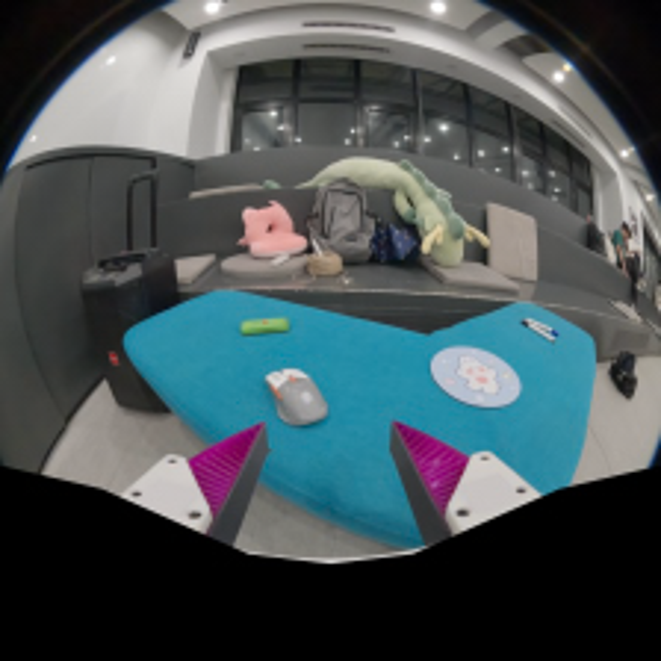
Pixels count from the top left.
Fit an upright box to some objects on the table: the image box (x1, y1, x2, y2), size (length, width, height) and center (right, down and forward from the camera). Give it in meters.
gray computer mouse: [266, 369, 328, 425], [0.100, 0.061, 0.037], [-0.053, 0.099, 0.368] m

